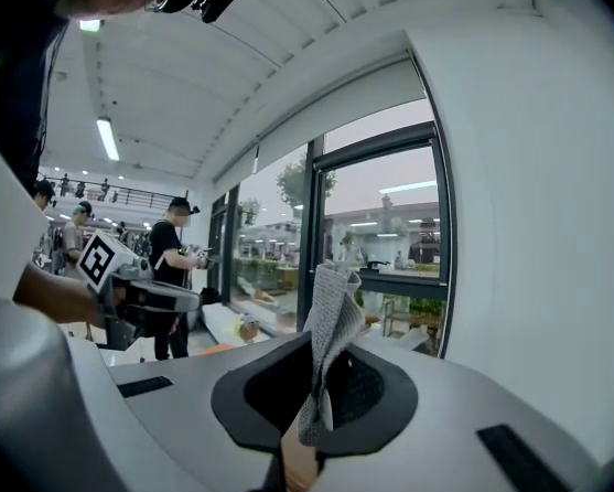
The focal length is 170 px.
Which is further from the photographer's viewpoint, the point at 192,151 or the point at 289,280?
the point at 192,151

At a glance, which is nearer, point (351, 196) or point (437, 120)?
point (437, 120)

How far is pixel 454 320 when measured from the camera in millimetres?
500

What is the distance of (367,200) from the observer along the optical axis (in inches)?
36.88

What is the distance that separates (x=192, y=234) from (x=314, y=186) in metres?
2.79

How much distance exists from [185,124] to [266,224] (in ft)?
6.39

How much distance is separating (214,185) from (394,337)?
3.65 m

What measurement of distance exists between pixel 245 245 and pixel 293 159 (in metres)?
1.20

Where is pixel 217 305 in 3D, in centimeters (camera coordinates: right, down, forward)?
(-132.5, 85.8, 223.8)

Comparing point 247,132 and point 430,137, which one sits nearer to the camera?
point 430,137

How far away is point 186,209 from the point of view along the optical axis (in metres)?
1.30

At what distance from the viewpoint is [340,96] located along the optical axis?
100.3 cm

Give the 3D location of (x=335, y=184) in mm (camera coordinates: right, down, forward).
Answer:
(196, -428, 1111)

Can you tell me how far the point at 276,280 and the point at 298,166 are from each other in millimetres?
1054

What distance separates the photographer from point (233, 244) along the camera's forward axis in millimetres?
2344

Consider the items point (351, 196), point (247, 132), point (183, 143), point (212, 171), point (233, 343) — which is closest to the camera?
point (351, 196)

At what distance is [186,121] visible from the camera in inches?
68.04

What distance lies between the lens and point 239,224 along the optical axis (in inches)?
87.09

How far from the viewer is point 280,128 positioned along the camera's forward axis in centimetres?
150.8

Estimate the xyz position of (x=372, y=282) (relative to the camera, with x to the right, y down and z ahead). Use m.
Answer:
(0.348, 0.199, 0.842)

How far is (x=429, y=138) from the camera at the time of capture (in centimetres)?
65.4

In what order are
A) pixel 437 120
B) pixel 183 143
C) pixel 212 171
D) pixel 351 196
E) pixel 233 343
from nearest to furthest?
pixel 437 120 → pixel 351 196 → pixel 233 343 → pixel 183 143 → pixel 212 171

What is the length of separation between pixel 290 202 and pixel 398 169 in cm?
89.8
